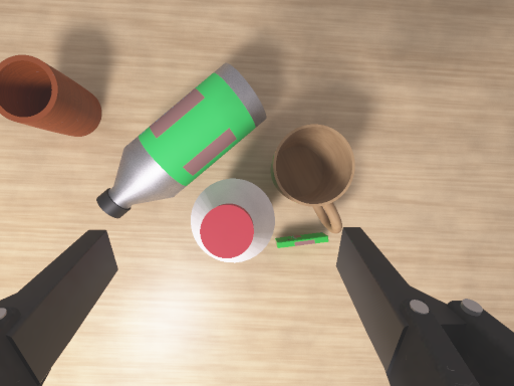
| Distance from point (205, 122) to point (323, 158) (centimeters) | 13.6 cm |
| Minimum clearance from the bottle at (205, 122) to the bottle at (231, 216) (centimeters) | 2.4 cm |
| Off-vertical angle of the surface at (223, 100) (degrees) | 86 deg |
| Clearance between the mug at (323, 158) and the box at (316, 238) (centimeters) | 1.2 cm |
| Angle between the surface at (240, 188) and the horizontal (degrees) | 59 deg |
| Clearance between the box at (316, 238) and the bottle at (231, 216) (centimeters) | 2.3 cm |
